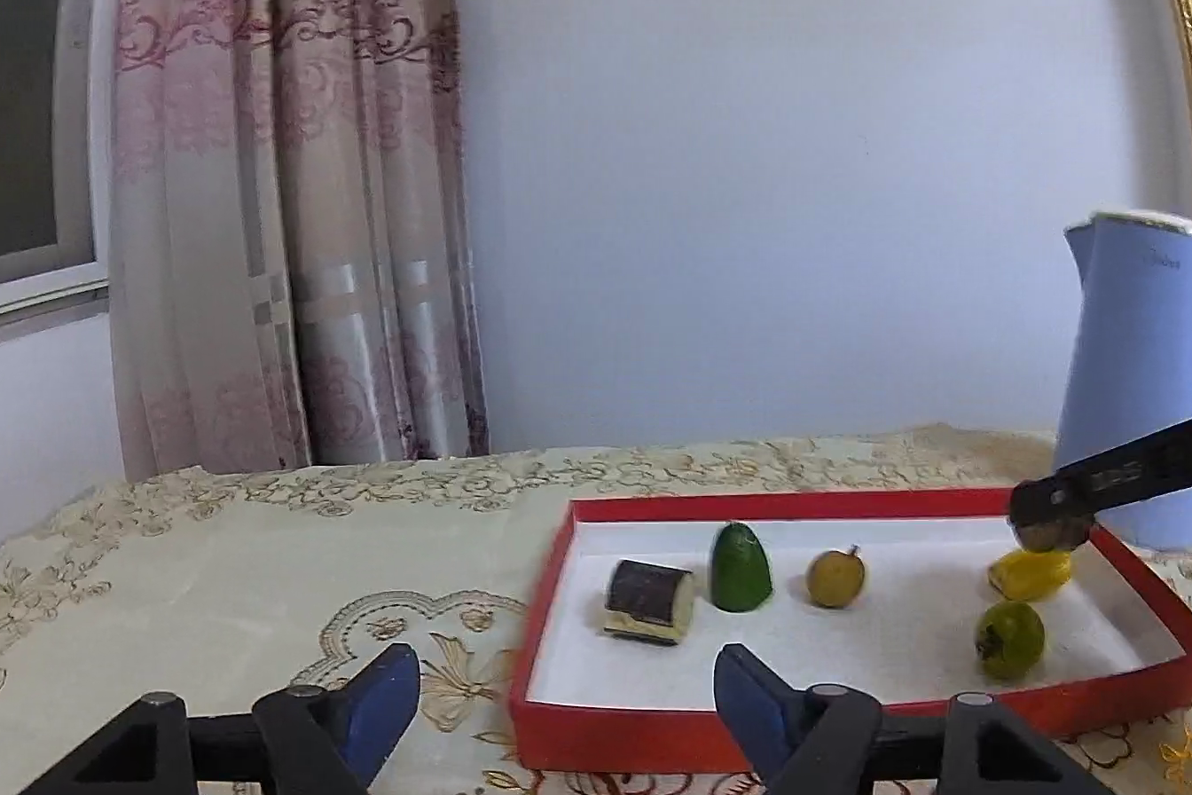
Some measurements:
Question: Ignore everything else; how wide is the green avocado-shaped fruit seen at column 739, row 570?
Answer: 30 mm

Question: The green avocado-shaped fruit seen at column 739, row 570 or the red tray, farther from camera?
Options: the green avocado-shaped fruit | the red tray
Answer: the green avocado-shaped fruit

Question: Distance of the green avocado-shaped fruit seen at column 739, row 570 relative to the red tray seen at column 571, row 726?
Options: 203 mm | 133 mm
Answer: 133 mm

